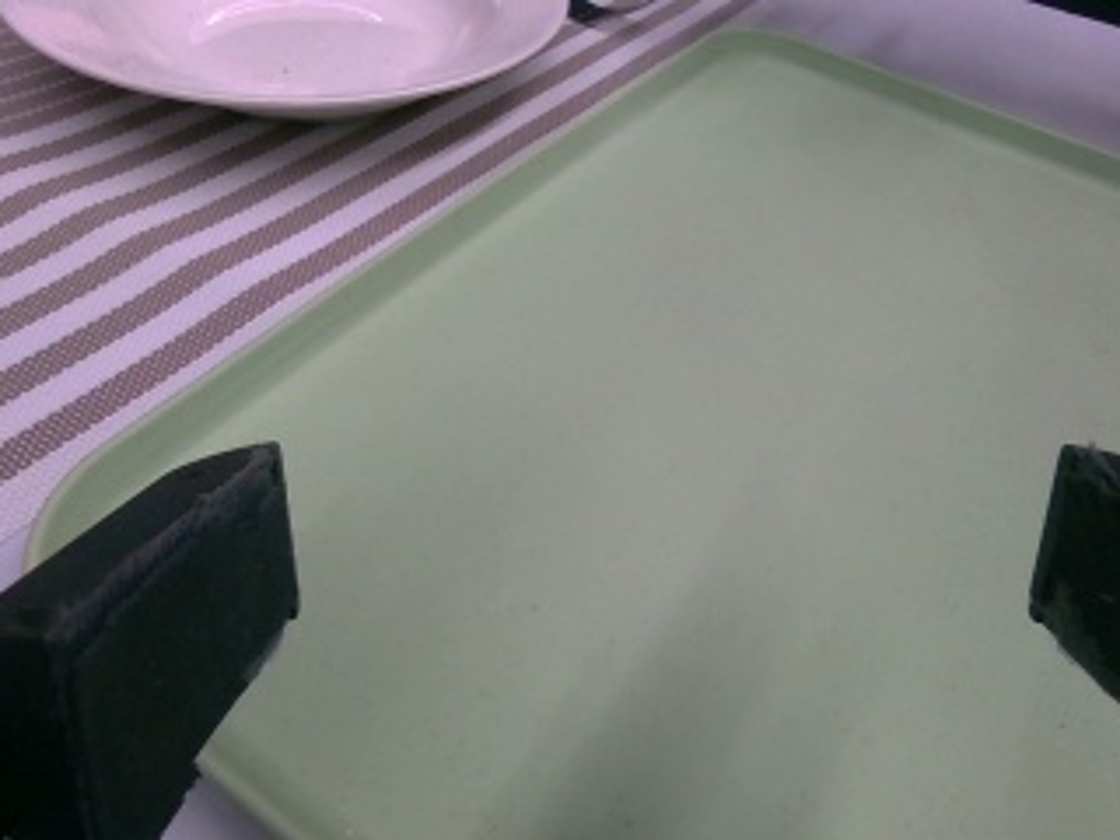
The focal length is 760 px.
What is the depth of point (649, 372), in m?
0.224
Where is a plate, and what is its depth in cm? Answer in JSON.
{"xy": [313, 61], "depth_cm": 31.2}
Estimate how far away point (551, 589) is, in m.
0.175
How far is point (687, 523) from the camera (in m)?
0.192
